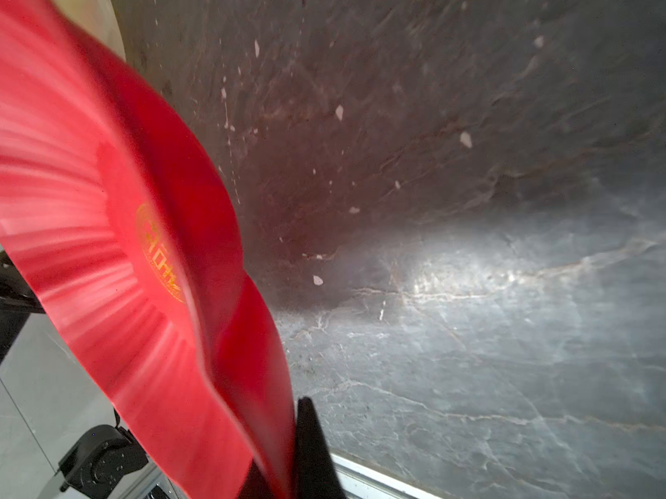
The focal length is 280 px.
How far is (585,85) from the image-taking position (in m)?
0.104

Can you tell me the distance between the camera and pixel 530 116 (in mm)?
113

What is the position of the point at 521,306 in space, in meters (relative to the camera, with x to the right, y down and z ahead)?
(0.082, 0.024, 0.137)

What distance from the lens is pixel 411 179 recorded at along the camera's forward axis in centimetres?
14.0

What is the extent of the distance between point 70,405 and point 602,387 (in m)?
0.868

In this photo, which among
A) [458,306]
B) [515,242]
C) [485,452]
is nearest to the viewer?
[515,242]

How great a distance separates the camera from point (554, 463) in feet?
0.511

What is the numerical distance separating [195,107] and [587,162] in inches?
8.54

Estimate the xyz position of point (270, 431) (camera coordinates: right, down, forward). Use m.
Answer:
(-0.015, 0.041, 0.066)

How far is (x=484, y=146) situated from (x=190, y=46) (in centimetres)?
18.6

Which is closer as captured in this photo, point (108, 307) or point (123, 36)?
point (108, 307)

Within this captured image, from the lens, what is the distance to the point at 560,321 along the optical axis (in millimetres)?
132

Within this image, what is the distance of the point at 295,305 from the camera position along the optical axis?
0.211 m

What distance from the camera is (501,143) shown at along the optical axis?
0.392 ft

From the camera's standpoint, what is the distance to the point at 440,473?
0.647ft

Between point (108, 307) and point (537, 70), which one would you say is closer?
point (537, 70)

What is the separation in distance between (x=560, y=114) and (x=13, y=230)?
0.259m

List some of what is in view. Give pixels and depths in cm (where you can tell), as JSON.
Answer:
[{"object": "round gold emblem", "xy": [161, 255]}, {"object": "red plate", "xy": [55, 181], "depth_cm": 13.0}]
